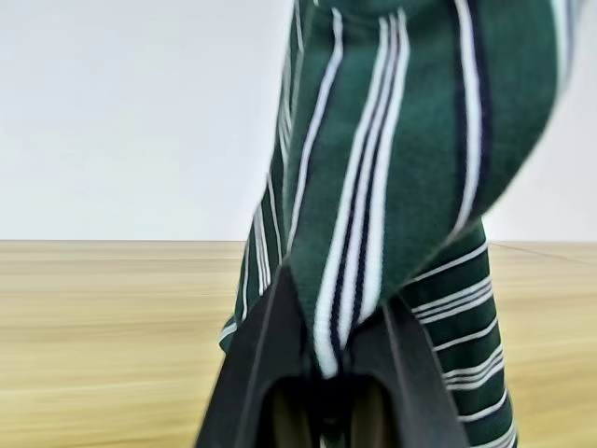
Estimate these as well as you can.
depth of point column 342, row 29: 7.7 centimetres
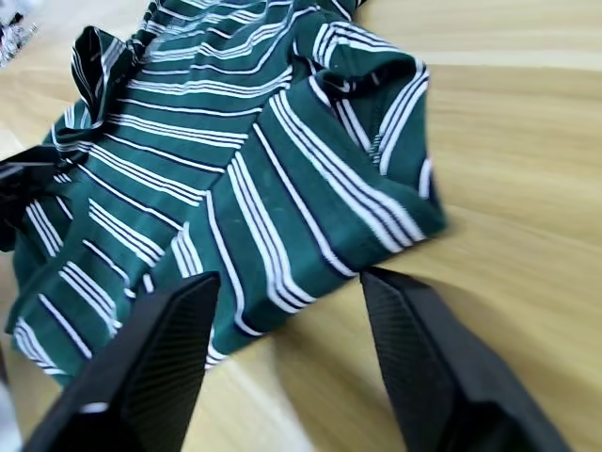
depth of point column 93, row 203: 22.2 centimetres
